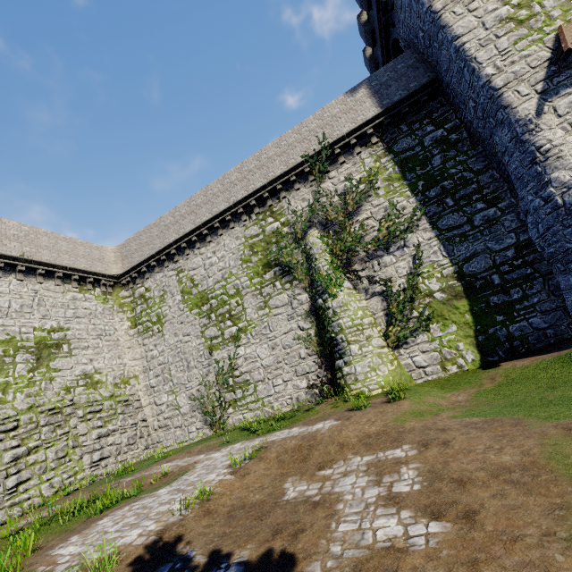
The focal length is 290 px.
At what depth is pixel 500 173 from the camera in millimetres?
13484

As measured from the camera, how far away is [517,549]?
3252 mm

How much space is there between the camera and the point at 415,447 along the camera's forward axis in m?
6.90

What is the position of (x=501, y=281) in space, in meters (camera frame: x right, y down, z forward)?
(9.69, -0.22, 12.84)

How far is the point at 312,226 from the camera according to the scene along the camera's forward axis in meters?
16.9

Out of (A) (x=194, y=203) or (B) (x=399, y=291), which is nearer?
(B) (x=399, y=291)

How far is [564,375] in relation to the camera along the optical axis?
353 inches

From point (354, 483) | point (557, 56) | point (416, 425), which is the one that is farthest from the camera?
point (557, 56)

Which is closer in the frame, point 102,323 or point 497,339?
point 497,339

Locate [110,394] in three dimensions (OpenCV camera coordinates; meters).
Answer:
(-11.11, 6.87, 18.09)

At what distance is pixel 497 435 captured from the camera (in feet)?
20.9

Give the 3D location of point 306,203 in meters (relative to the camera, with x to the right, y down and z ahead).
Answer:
(1.22, -5.00, 17.31)

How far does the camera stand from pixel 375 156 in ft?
52.5

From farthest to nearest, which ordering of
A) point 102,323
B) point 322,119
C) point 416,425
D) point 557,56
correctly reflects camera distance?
point 102,323
point 322,119
point 557,56
point 416,425

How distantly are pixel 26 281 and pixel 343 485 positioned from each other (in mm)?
20368

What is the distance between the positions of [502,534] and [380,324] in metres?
11.3

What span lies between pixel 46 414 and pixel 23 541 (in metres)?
8.89

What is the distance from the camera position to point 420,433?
25.0 ft

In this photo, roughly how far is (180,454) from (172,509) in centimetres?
830

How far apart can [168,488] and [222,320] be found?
33.3 ft

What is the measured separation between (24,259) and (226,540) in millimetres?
19478

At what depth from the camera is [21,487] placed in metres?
12.4

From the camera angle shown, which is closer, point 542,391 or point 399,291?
point 542,391
